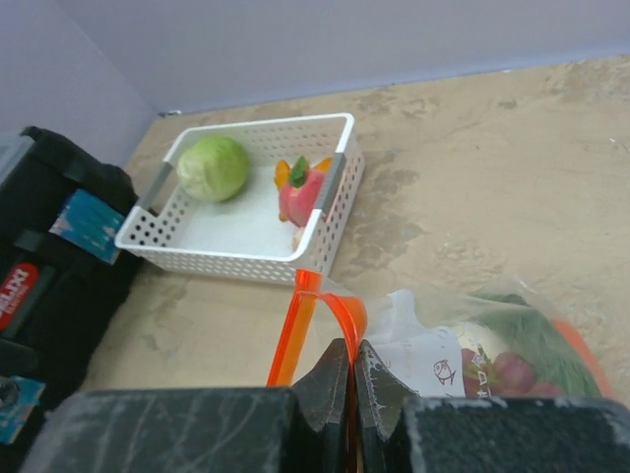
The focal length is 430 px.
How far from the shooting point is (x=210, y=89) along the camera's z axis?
2.718ft

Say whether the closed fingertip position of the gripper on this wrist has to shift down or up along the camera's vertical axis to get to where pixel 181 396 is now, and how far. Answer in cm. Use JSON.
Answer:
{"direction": "up", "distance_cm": 2.5}

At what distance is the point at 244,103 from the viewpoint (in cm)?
83.6

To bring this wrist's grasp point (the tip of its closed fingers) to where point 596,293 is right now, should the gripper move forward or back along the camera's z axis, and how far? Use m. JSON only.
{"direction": "forward", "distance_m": 0.218}

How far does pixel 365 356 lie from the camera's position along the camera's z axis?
117 millimetres

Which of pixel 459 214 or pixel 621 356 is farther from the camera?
pixel 459 214

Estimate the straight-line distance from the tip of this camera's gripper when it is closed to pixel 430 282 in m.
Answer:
0.317

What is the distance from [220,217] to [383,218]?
0.837 ft

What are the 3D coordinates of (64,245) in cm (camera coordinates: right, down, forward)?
(-30.0, 1.1, 54.4)

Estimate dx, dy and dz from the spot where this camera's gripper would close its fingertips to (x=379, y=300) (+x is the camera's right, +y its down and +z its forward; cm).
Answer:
(5.4, 2.7, 28.9)

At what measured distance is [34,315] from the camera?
1.711 feet

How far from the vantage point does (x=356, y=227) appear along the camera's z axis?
52.8 centimetres

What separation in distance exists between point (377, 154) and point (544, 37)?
0.867 feet

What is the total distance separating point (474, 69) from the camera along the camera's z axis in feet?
1.948

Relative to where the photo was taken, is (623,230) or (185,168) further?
(185,168)

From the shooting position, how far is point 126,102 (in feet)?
2.920

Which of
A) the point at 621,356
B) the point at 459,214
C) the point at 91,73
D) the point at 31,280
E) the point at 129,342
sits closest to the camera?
the point at 621,356

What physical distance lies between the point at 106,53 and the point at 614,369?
935mm

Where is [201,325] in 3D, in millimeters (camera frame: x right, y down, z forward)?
(-142, 112, 552)

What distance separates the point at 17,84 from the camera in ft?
2.391

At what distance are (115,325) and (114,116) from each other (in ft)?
1.469

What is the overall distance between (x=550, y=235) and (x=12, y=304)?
590 millimetres

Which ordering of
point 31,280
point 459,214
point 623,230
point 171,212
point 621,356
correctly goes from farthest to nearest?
point 171,212, point 31,280, point 459,214, point 623,230, point 621,356

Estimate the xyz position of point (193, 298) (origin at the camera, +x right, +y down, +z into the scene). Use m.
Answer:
(-0.160, 0.082, 0.585)

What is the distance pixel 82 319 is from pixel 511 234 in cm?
53.9

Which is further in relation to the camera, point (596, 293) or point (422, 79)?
point (422, 79)

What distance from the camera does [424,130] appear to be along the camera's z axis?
56.8cm
